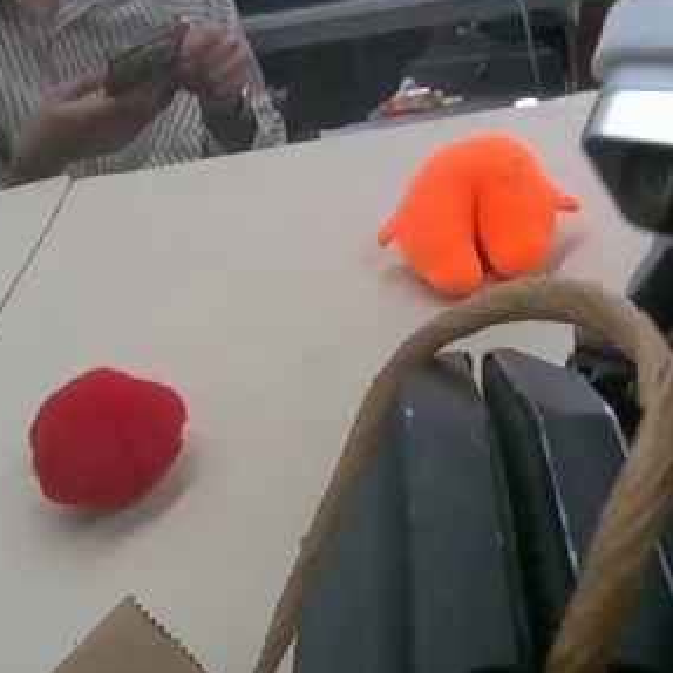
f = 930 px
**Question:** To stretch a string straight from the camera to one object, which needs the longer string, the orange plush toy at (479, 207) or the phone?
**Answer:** the phone

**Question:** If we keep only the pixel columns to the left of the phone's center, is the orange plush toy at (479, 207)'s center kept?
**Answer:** no

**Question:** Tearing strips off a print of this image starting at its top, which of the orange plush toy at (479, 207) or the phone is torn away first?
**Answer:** the phone

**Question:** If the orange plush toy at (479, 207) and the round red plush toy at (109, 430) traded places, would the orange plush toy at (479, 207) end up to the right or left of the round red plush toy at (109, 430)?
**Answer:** left

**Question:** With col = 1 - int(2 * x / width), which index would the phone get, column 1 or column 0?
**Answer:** column 1

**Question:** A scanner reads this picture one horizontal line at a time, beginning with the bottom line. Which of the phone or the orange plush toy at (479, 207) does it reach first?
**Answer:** the orange plush toy

